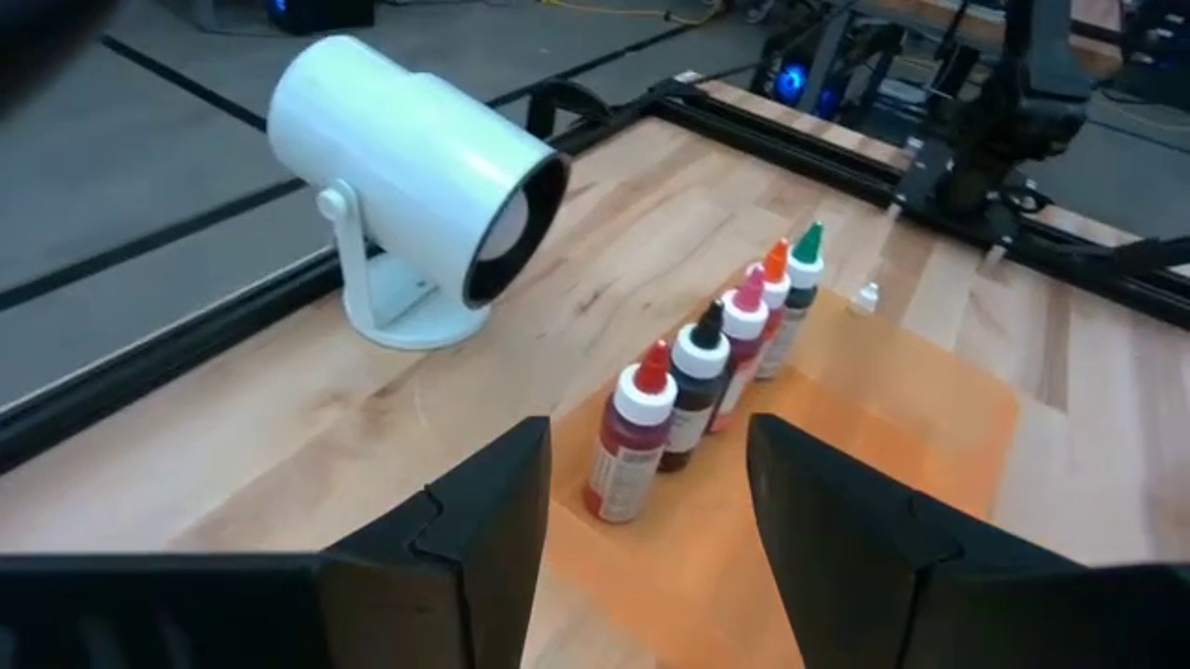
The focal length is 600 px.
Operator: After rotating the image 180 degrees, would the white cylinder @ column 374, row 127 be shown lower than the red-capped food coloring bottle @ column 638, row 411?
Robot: yes
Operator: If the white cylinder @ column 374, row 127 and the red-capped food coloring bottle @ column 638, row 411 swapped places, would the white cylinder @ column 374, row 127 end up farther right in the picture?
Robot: yes
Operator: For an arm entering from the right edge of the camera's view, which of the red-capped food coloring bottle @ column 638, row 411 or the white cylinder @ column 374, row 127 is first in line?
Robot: the red-capped food coloring bottle
